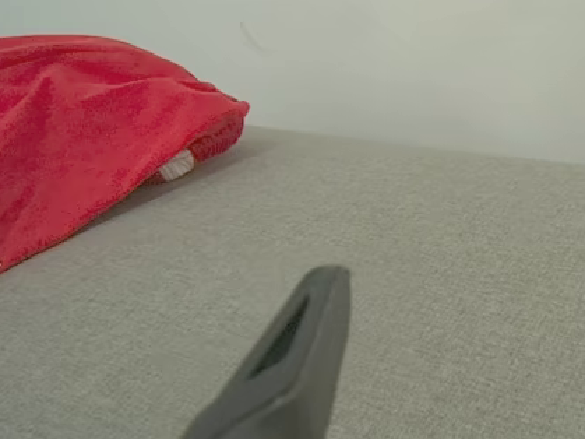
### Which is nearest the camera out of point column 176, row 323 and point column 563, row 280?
point column 563, row 280

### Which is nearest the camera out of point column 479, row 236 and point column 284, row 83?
point column 479, row 236

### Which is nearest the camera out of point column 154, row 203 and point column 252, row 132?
point column 154, row 203

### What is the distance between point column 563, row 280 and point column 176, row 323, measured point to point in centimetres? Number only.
16.1

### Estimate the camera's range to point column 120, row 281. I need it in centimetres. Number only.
35.4

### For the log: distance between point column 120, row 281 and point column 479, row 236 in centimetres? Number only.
16.7

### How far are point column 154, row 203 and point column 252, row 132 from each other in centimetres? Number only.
11.7

